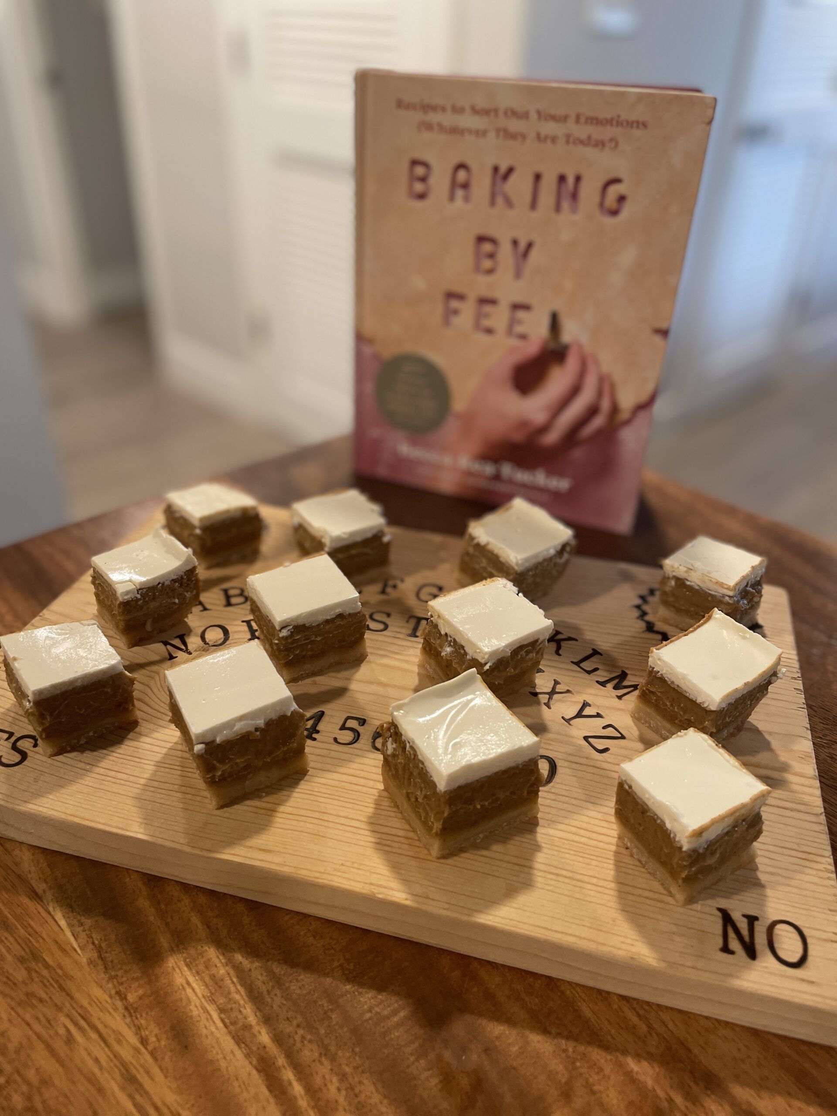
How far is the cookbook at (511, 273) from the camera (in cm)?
42.4
